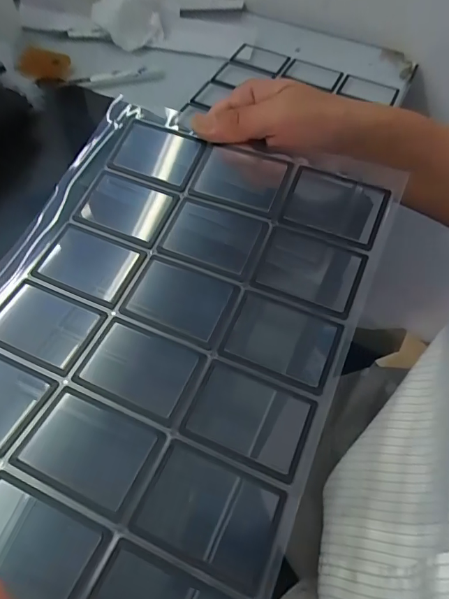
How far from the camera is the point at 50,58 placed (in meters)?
0.443

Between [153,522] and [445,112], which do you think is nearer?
[153,522]

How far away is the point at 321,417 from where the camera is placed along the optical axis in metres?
0.209

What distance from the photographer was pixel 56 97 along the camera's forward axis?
0.434 meters

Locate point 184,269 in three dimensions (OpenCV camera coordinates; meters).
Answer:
(-0.024, -0.018, 0.255)

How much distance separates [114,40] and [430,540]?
559mm

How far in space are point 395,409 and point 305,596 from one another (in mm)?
176

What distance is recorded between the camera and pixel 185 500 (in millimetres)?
249

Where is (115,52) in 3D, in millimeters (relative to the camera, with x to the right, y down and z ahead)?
(-128, -289, 483)

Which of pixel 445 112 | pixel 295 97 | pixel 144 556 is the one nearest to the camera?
pixel 144 556

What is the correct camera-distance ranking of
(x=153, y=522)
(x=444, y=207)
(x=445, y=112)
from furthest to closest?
(x=445, y=112) > (x=444, y=207) > (x=153, y=522)

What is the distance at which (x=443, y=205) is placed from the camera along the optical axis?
345 mm

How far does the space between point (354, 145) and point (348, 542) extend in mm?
254

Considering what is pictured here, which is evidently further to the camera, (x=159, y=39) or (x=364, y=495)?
(x=159, y=39)

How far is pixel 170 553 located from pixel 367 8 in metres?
0.546

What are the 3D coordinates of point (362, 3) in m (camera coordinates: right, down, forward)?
(0.156, -0.333, 0.463)

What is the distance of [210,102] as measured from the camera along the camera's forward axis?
0.446m

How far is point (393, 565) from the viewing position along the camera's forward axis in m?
0.224

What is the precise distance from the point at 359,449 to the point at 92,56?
1.682ft

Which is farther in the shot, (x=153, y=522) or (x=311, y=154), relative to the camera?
(x=311, y=154)

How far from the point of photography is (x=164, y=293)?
257 millimetres

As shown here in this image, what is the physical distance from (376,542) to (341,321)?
12.8cm

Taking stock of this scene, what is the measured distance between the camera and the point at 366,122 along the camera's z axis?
0.282 meters
